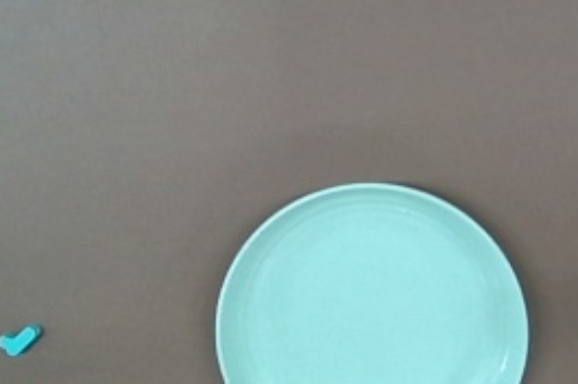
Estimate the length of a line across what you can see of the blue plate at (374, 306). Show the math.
True size ~ 19.7 cm
Edges: (217, 332), (526, 332)
Apparent size = 526 - 217 = 309 px
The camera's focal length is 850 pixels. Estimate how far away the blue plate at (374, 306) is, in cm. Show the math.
Distance = focal length * true size / apparent size = 850 * 19.7 / 309 = 54.2 cm
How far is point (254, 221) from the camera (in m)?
0.551
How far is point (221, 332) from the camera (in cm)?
53.7
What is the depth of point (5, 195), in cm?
55.4
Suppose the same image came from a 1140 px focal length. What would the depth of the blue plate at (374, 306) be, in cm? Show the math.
Distance = focal length * true size / apparent size = 1140 * 19.7 / 309 = 72.7 cm
